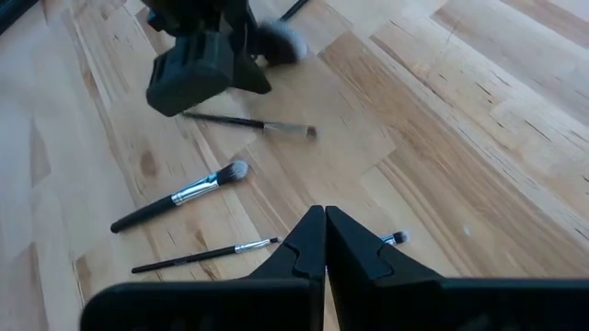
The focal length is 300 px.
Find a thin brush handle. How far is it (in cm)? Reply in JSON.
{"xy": [227, 251], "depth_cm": 24.0}
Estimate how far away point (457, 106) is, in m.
0.219
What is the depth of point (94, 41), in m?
0.405
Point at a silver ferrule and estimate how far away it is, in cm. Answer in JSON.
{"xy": [205, 184], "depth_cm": 26.1}
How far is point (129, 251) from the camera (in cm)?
27.4
